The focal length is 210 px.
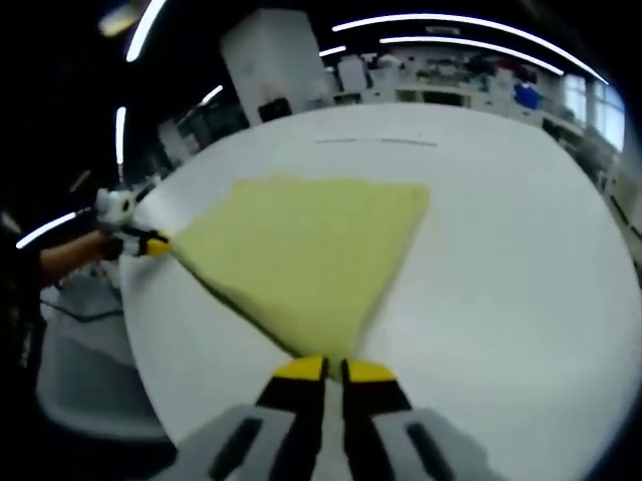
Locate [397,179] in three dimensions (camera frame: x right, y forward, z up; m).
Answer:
(0.092, 0.263, 0.107)

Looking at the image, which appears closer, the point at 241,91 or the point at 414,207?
the point at 414,207

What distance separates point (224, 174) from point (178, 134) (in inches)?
207.74

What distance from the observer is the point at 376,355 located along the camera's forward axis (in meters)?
0.126

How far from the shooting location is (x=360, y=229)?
0.664ft

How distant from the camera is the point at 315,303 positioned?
155 millimetres

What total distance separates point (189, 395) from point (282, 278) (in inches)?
5.68

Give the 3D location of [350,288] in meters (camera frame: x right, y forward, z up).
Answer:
(0.015, 0.157, -0.023)

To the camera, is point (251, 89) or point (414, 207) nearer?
point (414, 207)

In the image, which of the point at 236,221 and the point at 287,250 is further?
the point at 236,221

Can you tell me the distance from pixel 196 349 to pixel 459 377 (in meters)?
0.218

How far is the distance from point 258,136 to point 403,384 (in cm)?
104.3

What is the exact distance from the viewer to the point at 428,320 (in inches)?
5.20

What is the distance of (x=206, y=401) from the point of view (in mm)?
121

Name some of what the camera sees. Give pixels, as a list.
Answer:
- white pillar [281,60]

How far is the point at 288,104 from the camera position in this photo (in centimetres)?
211.1

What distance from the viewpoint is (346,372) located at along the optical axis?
3.64 inches

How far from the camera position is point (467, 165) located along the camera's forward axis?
257 mm
